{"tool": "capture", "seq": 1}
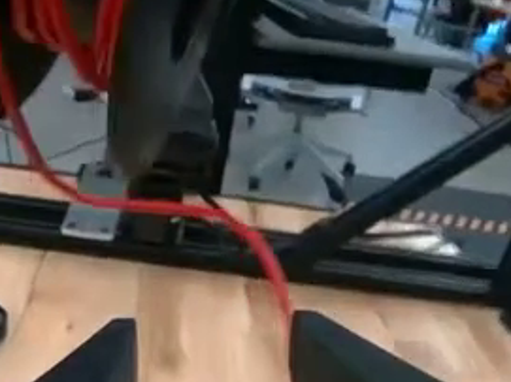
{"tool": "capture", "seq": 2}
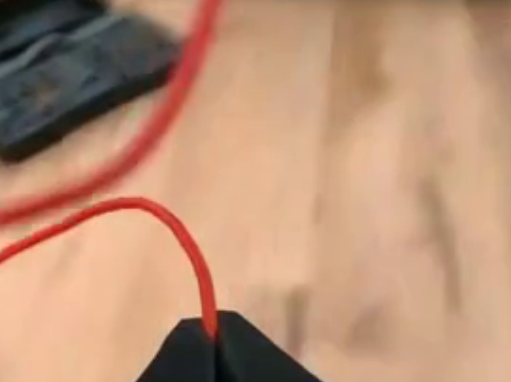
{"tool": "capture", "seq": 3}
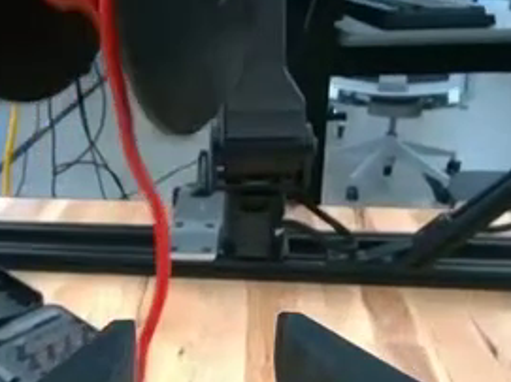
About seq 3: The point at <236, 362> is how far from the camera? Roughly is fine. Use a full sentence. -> The distance from the camera to the point at <236, 362> is 18 in.
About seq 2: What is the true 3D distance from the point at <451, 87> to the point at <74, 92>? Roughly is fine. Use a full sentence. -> Measured in 3D, the distance from the point at <451, 87> to the point at <74, 92> is 10 in.
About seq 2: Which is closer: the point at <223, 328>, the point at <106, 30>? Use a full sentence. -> In the depth comparison of the point at <223, 328> and the point at <106, 30>, the closer one is the point at <223, 328>.
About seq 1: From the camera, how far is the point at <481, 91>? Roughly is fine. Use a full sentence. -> The distance from the camera to the point at <481, 91> is 197 in.
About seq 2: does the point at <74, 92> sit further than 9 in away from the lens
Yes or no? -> Yes.
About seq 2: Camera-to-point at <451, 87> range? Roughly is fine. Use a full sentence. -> In camera coordinates, the point at <451, 87> has a depth of 17 in.
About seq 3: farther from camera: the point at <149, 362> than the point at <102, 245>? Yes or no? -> No.
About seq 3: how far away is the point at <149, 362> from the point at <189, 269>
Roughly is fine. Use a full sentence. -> Measured in 3D, the distance from the point at <189, 269> to the point at <149, 362> is 5 in.
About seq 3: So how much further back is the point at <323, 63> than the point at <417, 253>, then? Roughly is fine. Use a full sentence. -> The additional distance from the camera to the point at <323, 63>, beyond the point at <417, 253>, is 14 in.
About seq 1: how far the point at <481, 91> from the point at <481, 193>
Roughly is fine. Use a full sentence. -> As the crow flies, the point at <481, 91> to the point at <481, 193> is 76 in.
